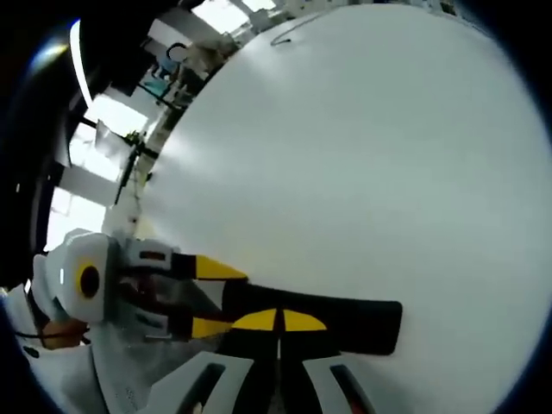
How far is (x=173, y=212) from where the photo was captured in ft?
1.024

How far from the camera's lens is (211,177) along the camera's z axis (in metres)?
0.264

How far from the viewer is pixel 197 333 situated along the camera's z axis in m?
0.116

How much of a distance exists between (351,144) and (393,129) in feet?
0.148

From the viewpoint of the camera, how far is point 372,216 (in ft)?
0.400

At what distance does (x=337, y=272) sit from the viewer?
12.4cm

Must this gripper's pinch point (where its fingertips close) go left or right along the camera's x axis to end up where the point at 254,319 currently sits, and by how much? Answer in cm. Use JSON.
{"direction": "left", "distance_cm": 2.3}

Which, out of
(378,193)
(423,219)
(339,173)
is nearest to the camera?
(423,219)

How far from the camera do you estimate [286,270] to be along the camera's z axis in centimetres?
14.7

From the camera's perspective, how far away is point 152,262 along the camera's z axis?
12.6 centimetres

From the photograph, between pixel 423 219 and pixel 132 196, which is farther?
pixel 132 196

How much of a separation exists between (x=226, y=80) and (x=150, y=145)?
1581 mm

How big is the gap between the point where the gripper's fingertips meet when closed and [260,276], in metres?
0.042

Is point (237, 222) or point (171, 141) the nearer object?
point (237, 222)

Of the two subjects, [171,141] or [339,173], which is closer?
[339,173]

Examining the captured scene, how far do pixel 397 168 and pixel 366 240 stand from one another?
0.064m

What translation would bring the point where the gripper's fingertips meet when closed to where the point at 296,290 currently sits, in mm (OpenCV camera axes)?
(3, 0, 9)

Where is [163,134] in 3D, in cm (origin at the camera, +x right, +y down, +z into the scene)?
(-122.8, -92.7, 152.6)

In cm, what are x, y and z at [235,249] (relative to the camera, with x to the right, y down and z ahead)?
(-4.5, 3.1, 18.8)

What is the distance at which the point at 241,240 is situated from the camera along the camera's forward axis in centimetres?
18.6

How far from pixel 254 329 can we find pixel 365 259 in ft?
0.286

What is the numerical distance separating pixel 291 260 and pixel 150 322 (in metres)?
0.129

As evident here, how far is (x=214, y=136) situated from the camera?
12.44 inches

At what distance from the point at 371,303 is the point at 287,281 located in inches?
2.76

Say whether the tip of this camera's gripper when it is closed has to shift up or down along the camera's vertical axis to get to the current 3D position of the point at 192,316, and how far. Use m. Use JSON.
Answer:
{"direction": "down", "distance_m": 0.024}

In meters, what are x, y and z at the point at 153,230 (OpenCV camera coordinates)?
(-0.294, 0.025, 0.362)

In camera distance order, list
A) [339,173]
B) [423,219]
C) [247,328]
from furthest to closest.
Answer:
[339,173] > [423,219] > [247,328]
